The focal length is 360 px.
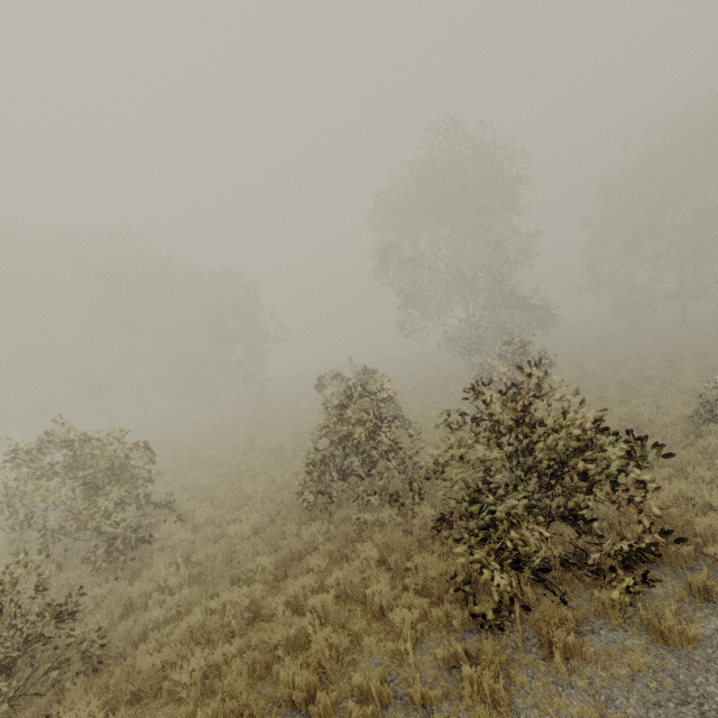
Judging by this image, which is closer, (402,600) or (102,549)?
(402,600)

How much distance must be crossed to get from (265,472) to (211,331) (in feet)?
57.5

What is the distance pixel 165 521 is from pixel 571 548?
9.89 meters

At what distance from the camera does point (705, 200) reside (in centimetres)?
3127

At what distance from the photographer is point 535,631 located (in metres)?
5.18

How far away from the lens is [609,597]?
5051 mm

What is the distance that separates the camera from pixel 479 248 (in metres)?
29.5

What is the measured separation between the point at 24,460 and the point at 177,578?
515cm

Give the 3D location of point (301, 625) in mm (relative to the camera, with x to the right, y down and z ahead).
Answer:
(-927, 4273, 5758)

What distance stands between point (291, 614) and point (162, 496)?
828 centimetres

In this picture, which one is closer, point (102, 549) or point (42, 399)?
point (102, 549)

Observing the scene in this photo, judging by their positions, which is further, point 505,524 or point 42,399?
point 42,399

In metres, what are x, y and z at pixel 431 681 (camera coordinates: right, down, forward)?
(0.95, 4.22, 4.70)

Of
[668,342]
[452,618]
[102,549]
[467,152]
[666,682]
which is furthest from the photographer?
[668,342]

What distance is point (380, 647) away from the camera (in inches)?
213

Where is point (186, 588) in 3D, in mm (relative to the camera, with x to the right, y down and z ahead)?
(-3433, 4573, 7156)

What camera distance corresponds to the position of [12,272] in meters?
28.0

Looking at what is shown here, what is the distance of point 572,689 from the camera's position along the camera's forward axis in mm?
4312

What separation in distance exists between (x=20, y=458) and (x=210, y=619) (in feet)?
19.7

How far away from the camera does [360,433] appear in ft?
28.4

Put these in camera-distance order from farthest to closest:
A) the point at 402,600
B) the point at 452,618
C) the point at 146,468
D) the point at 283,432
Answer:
the point at 283,432, the point at 146,468, the point at 402,600, the point at 452,618

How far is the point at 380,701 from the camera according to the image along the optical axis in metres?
4.50

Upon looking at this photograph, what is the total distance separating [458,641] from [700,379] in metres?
17.5
